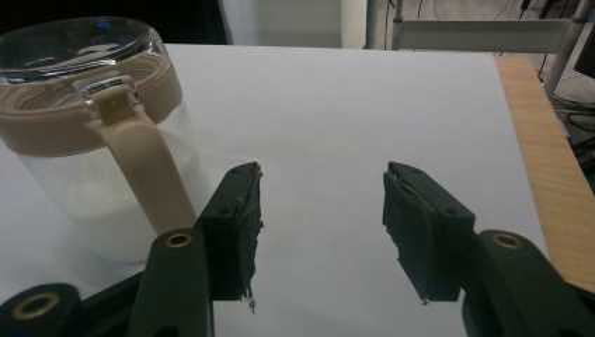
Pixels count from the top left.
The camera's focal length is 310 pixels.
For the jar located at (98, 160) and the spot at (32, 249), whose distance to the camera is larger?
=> Probably the spot at (32, 249).
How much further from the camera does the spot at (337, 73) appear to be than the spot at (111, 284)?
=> by 20.9 cm
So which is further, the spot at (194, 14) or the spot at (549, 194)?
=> It would be the spot at (194, 14).
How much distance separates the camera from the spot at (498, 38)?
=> That's 150.1 cm.
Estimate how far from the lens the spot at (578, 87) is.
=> Depth: 153.6 cm.
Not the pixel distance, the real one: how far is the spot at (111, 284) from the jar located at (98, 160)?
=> Looks like 7.6 cm.
